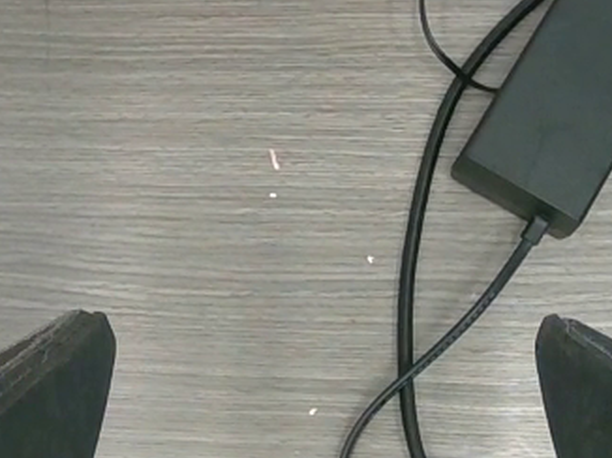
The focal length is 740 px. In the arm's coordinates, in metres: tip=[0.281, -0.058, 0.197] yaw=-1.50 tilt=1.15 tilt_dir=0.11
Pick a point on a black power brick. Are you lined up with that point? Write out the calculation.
Black power brick: at (541, 152)
Where the gripper would land if it went straight down: (366, 393)
Offset right in the image ≈ 0.076 m
Offset up in the image ≈ 0.093 m
Image right, in the arm's axes = (cos(yaw), sin(yaw)) = (cos(-1.50), sin(-1.50)) = (0.071, -0.997)
Image up, in the arm's axes = (-sin(yaw), cos(yaw)) = (0.997, 0.071)
Move = offset right · image right + offset up · image up = 0.076 · (0.071, -0.997) + 0.093 · (0.997, 0.071) = (0.098, -0.069) m
Goal = tip + move = (0.281, -0.058) + (0.098, -0.069) = (0.379, -0.127) m
Distance to move = √(0.098² + (-0.069)²) = 0.120 m
Lined up (within 0.02 m)? 0.120 ≥ 0.02, so no
